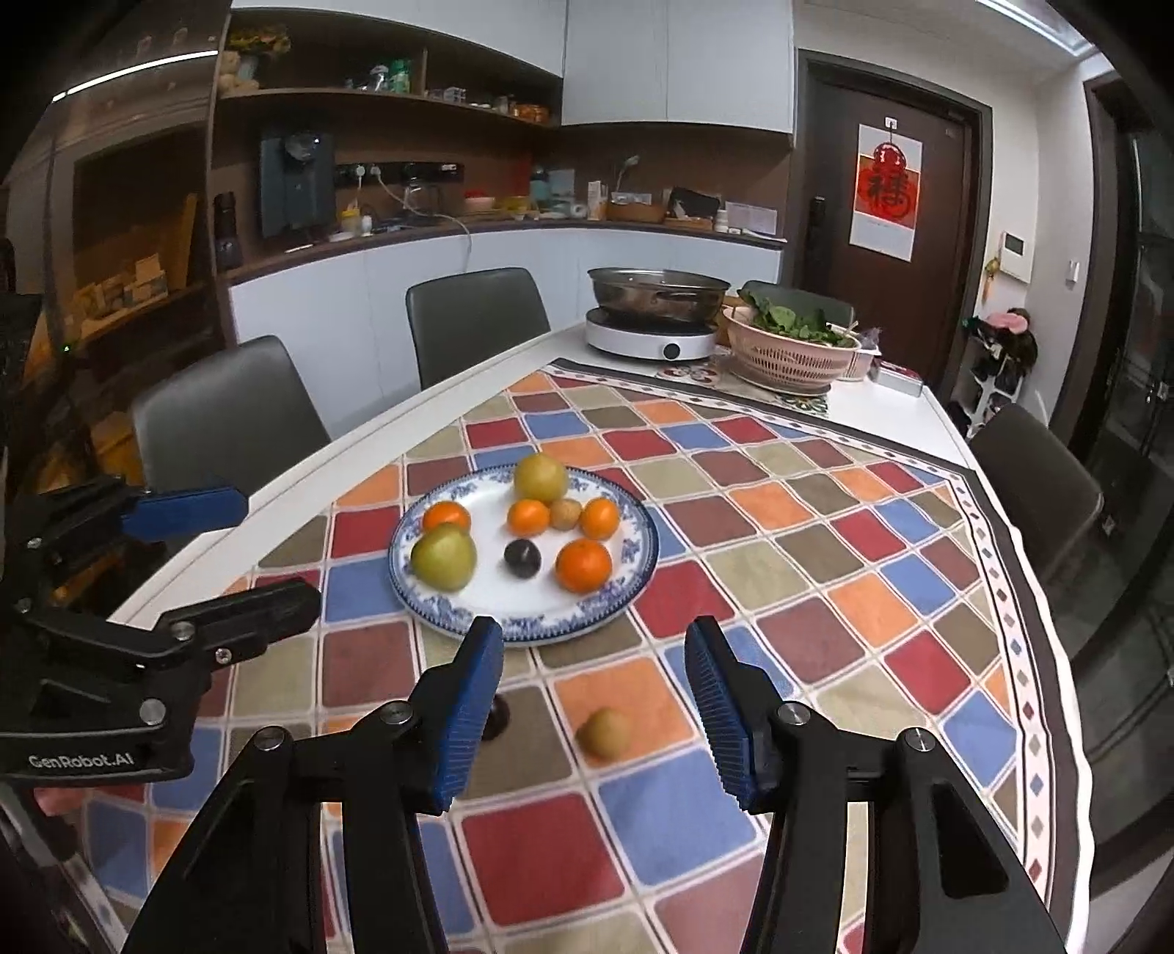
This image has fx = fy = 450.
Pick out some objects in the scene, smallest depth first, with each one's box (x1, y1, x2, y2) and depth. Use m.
dark purple fruit: [481, 695, 511, 742], 0.221 m
blue and white plate: [388, 465, 659, 645], 0.304 m
orange tangerine: [555, 539, 613, 594], 0.308 m
dark purple fruit: [504, 539, 542, 579], 0.322 m
orange tangerine: [423, 500, 471, 533], 0.338 m
orange tangerine: [507, 499, 550, 537], 0.356 m
orange tangerine: [579, 498, 620, 541], 0.358 m
pink plastic basket: [728, 310, 858, 391], 0.614 m
stainless steel pan: [588, 268, 730, 323], 0.636 m
white induction cooker: [586, 307, 716, 362], 0.717 m
green leafy vegetable: [739, 288, 853, 346], 0.718 m
dark gray chair: [406, 268, 550, 388], 0.851 m
dark gray chair: [743, 280, 855, 328], 1.078 m
red paper decoration: [857, 142, 916, 222], 1.398 m

